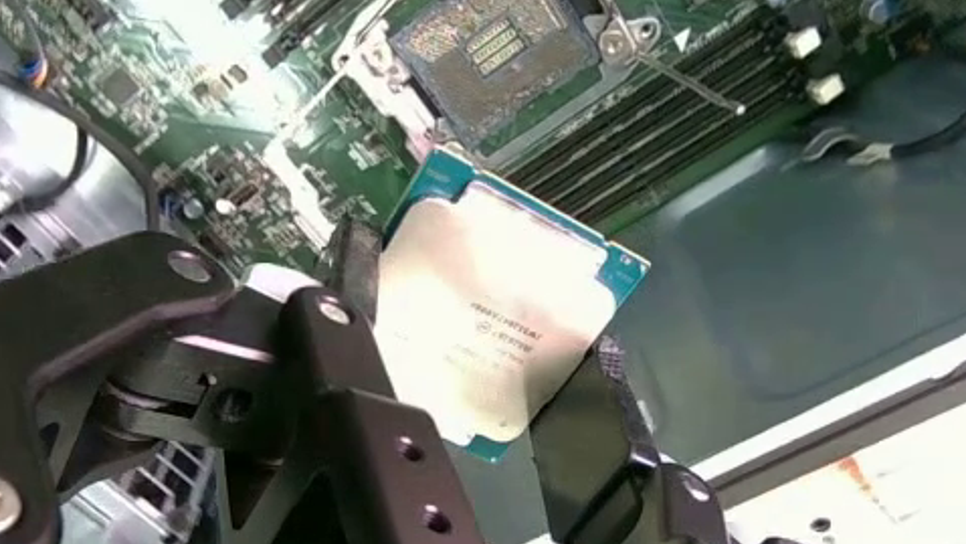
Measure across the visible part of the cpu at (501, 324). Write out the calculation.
Physical size ≈ 4.3 cm
Edges: (378, 255), (574, 365)
Size in pixels = sqrt((574 - 378)^2 + (365 - 255)^2) = 225 px
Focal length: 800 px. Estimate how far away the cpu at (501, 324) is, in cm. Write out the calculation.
Distance from the camera = focal length * physical size / size in pixels = 800 * 4.3 / 225 = 15.3 cm
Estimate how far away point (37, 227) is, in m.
0.346
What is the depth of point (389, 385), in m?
0.102
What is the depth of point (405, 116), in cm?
29.7
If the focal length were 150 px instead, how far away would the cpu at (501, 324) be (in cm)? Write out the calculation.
Distance from the camera = focal length * physical size / size in pixels = 150 * 4.3 / 225 = 2.9 cm
